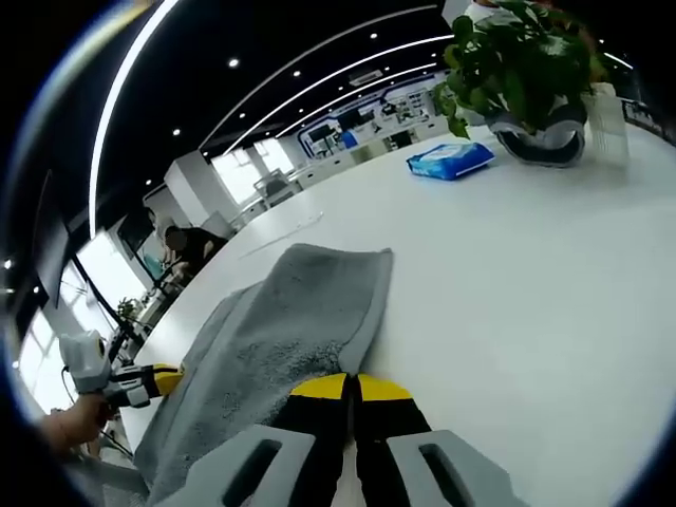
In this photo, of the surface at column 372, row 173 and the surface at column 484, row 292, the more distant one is the surface at column 372, row 173.
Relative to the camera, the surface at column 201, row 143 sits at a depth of 3185 mm.
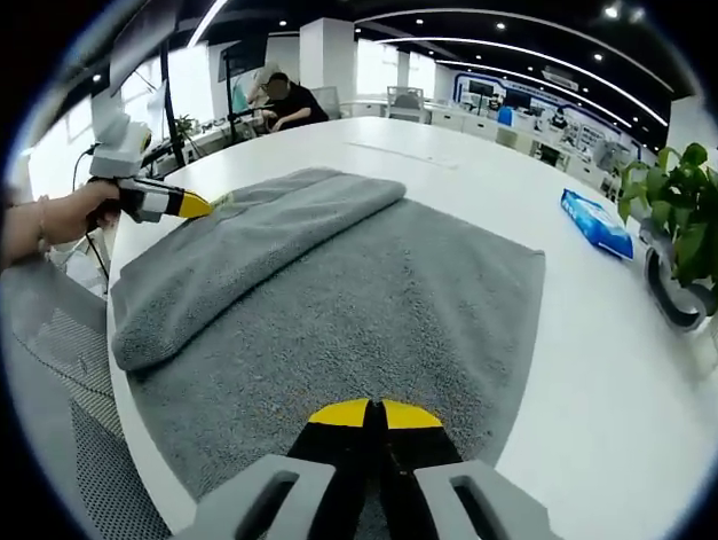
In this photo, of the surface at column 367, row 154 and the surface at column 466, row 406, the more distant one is the surface at column 367, row 154.
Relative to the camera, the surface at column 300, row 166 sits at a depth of 411 mm.
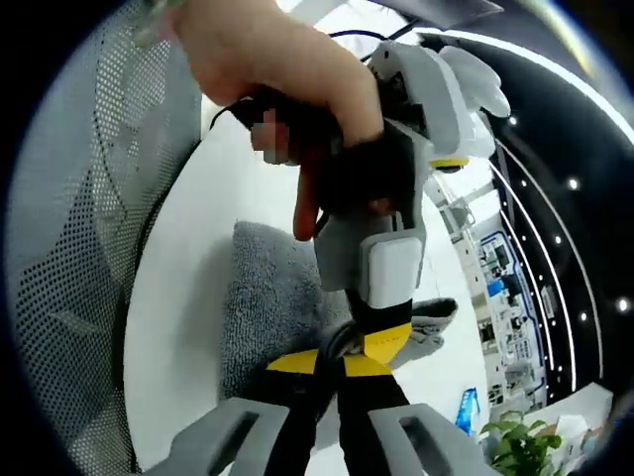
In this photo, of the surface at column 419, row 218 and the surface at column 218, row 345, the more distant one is the surface at column 218, row 345.
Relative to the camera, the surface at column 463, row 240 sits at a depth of 2334 mm.
